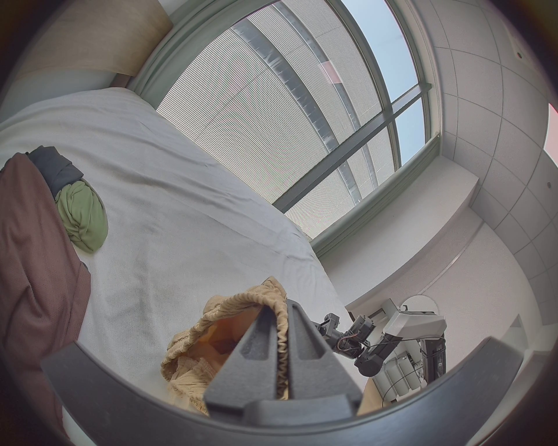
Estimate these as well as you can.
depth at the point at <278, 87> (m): 0.895
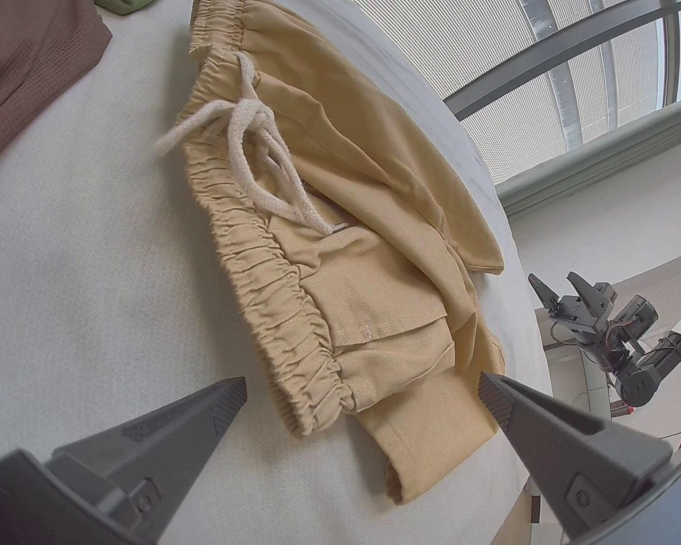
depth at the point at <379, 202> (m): 0.154
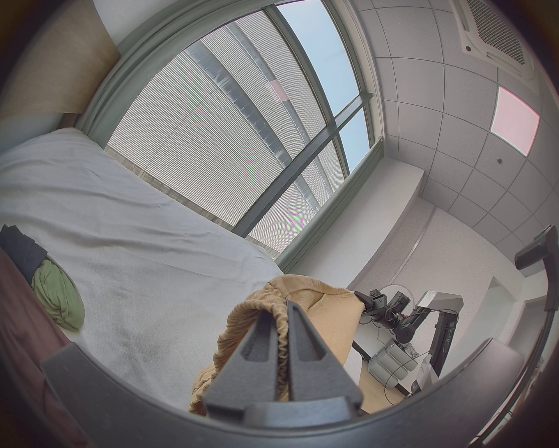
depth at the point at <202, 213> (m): 1.274
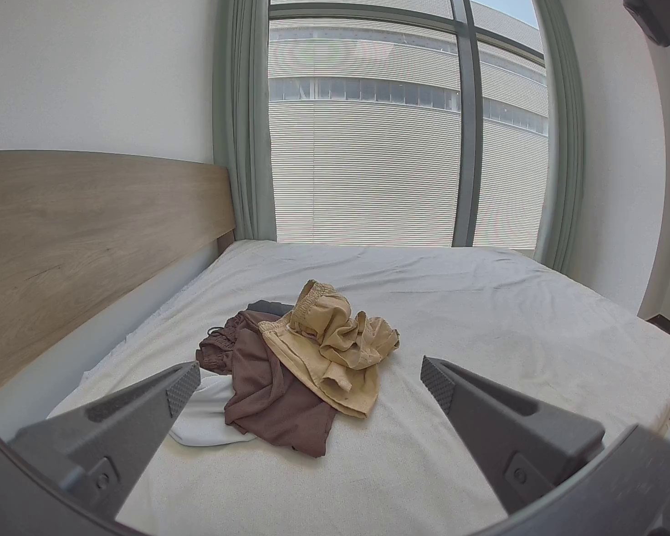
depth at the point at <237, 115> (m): 1.130
